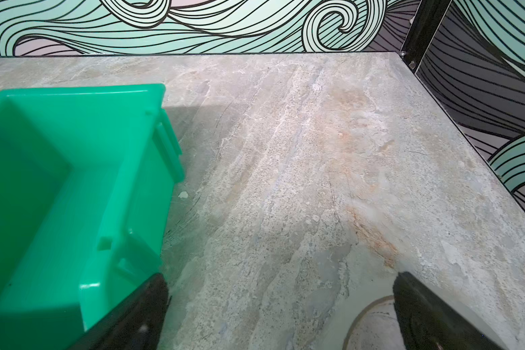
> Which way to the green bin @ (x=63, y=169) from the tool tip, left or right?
Confirmed: left.
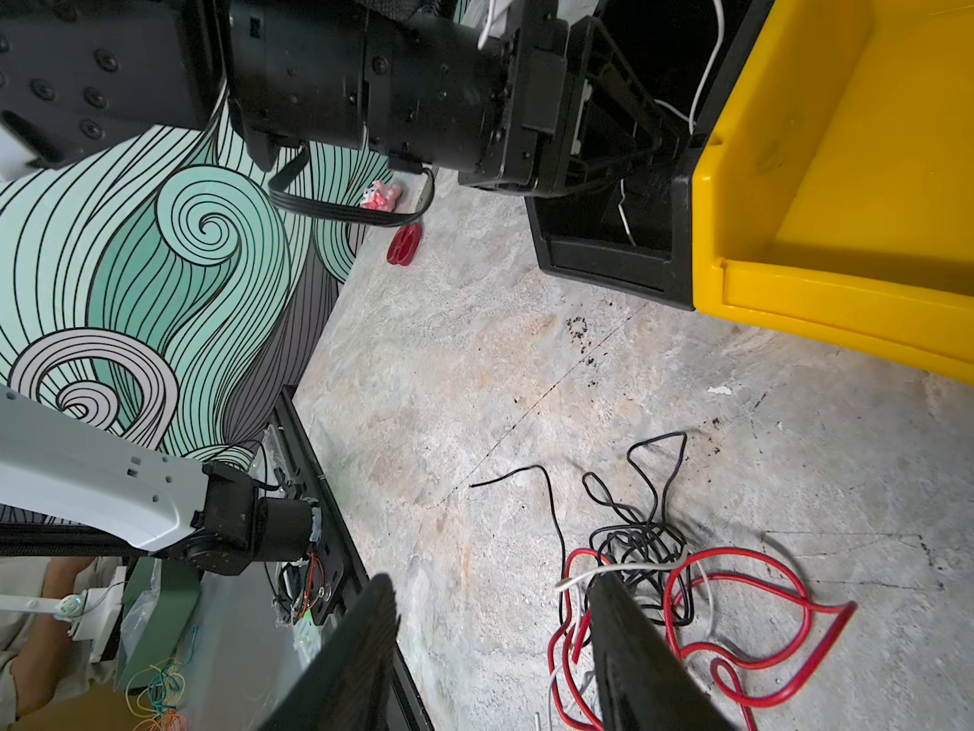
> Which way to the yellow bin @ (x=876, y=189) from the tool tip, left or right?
Confirmed: right.
